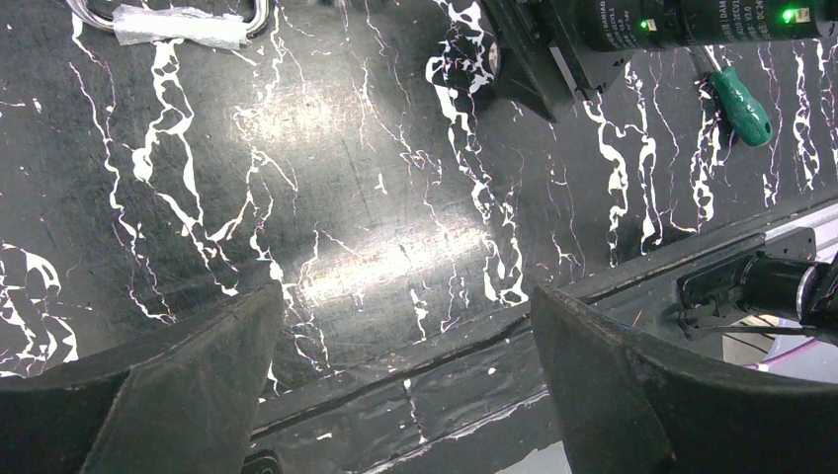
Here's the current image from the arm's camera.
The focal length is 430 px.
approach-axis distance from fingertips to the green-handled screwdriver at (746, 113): 10.8 inches.
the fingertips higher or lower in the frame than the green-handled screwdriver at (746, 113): Lower.
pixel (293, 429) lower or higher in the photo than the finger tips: Lower.
